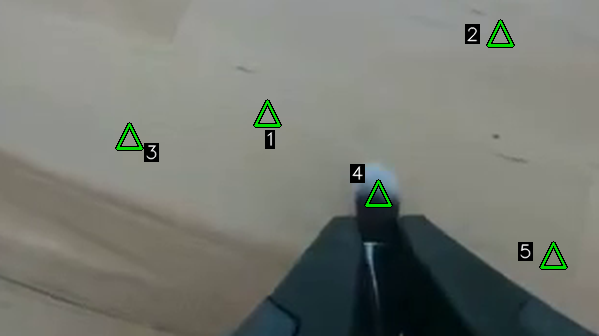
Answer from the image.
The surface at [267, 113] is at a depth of 11.0 cm.
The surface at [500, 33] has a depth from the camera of 11.3 cm.
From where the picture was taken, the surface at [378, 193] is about 10.7 cm away.
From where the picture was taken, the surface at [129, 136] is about 11.0 cm away.
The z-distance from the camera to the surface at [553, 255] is 10.3 cm.
